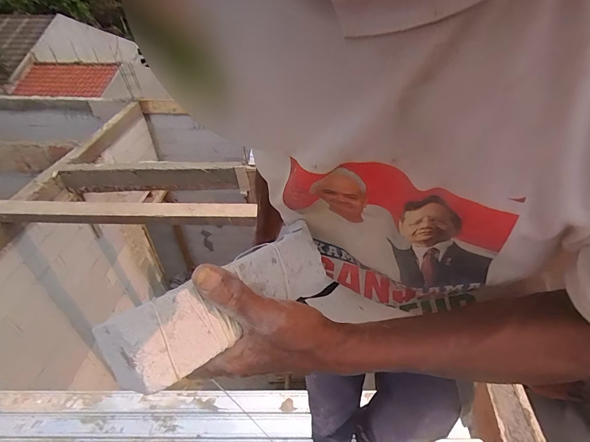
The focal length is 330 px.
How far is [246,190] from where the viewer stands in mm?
2762

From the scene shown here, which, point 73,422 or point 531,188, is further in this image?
point 73,422

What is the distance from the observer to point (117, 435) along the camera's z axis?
3.867ft

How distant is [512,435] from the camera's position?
1.156m

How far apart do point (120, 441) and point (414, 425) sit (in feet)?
3.564

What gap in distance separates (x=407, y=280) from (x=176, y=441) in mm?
1193

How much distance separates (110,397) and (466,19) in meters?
1.554

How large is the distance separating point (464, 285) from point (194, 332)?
0.254 meters

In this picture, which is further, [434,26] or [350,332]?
[350,332]

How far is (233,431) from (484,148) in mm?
1300

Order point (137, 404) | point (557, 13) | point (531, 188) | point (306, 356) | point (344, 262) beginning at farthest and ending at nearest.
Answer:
point (137, 404) > point (344, 262) > point (306, 356) > point (531, 188) > point (557, 13)

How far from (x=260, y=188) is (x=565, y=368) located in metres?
0.447

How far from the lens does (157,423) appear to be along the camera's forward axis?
119.8 centimetres

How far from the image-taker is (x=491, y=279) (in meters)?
0.308

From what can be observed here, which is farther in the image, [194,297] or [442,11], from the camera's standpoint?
[194,297]

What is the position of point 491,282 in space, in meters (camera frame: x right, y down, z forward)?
(0.194, 0.061, 0.312)

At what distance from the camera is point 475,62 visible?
5.83 inches

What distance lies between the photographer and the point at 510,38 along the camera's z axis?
13.7 cm

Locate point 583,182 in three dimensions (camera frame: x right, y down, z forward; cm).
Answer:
(14.5, -1.9, 15.6)

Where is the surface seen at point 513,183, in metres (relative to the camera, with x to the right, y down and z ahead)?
(0.122, -0.021, 0.177)

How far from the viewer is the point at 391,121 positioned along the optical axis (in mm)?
192

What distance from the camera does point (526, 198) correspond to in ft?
0.587

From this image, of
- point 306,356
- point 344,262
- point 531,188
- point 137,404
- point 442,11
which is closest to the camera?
point 442,11
